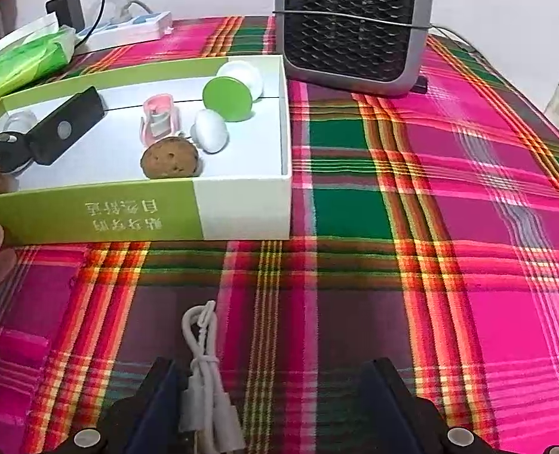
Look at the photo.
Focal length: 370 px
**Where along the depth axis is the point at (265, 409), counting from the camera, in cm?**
About 11.1cm.

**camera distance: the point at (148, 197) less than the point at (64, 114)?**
Yes.

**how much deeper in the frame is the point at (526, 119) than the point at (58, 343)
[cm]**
16.3cm, approximately.

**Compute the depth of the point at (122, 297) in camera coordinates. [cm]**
14.1cm from the camera.

